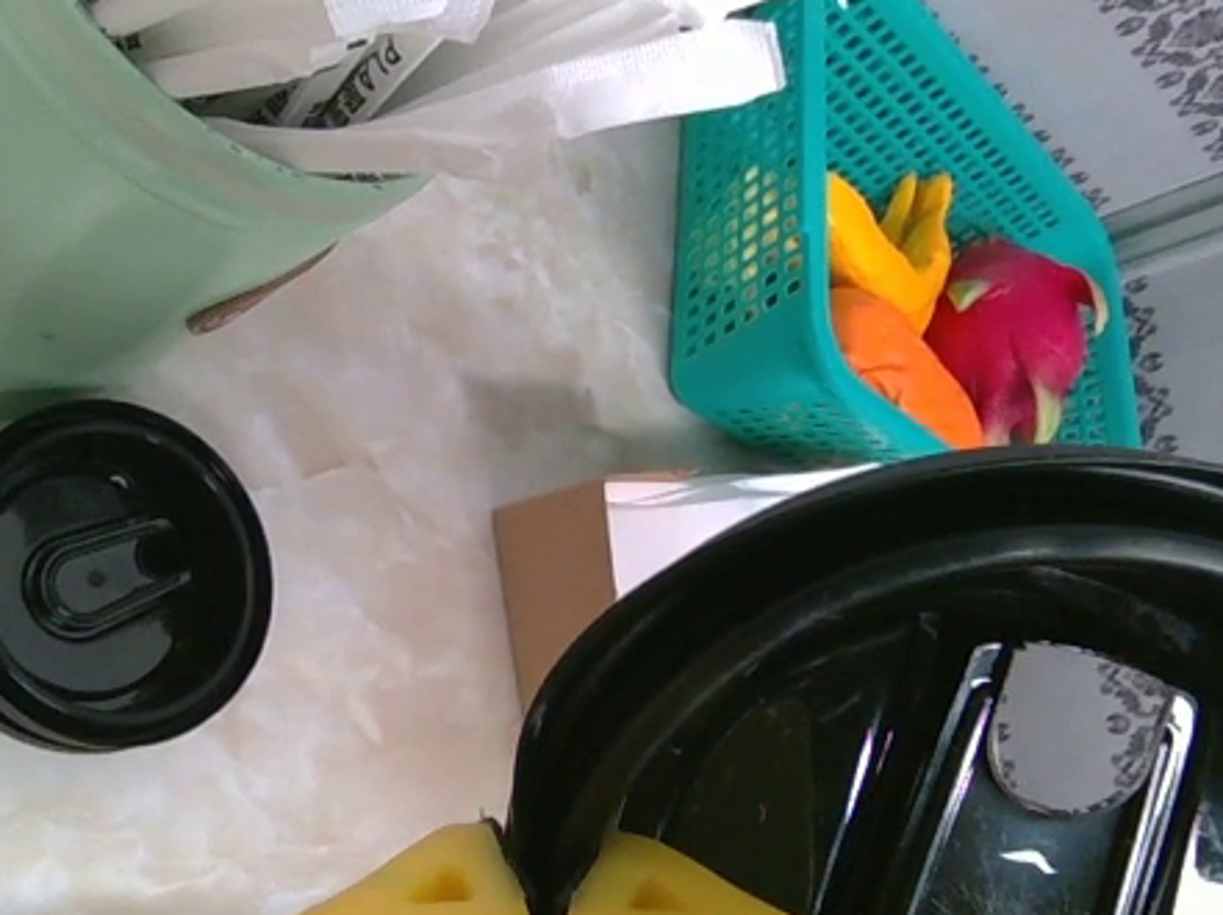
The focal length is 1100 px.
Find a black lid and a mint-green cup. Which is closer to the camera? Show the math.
Black lid: pixel (90, 558), depth ≈ 29.0 cm
Mint-green cup: pixel (15, 220), depth ≈ 21.4 cm
Comparison: 21.4 < 29.0
Answer: mint-green cup
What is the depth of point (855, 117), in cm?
61.2
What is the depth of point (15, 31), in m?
0.177
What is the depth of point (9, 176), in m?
0.204
